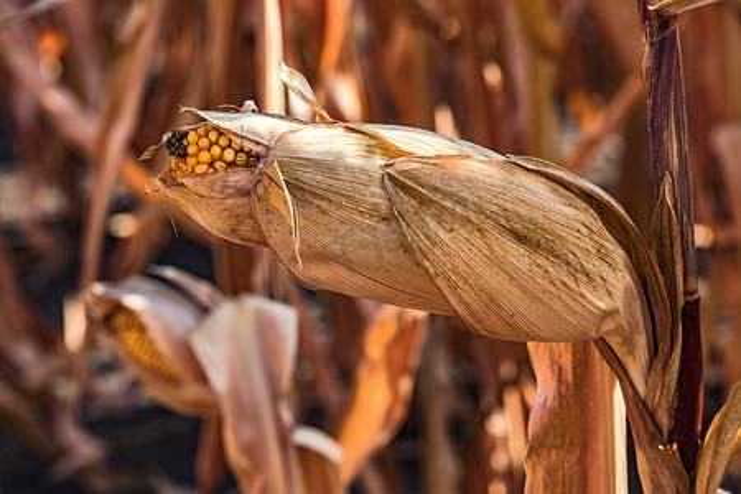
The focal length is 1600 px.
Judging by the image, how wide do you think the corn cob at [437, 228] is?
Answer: approx. 72 millimetres
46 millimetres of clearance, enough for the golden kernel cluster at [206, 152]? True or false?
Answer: true
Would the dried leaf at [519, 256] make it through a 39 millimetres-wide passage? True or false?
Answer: false
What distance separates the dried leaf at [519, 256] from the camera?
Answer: approx. 678 millimetres
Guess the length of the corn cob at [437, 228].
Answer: approx. 217 millimetres
